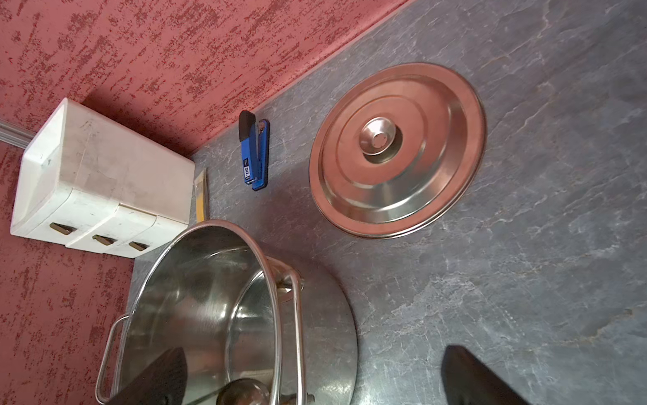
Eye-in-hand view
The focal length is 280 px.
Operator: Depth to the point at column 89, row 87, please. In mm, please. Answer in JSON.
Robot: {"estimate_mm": 574}
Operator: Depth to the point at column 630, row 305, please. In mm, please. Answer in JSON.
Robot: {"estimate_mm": 249}
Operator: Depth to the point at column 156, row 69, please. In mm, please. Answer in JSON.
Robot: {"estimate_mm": 563}
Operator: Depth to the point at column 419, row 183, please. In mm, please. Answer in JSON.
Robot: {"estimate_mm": 369}
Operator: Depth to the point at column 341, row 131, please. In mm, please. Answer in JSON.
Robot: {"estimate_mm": 465}
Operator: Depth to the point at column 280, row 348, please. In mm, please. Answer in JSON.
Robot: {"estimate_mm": 222}
